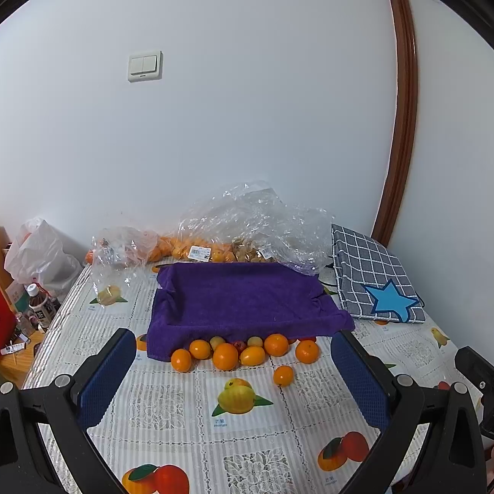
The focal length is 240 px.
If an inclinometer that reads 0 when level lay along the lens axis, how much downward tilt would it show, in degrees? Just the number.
26

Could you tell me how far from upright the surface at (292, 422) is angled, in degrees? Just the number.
90

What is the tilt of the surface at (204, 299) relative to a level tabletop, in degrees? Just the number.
1

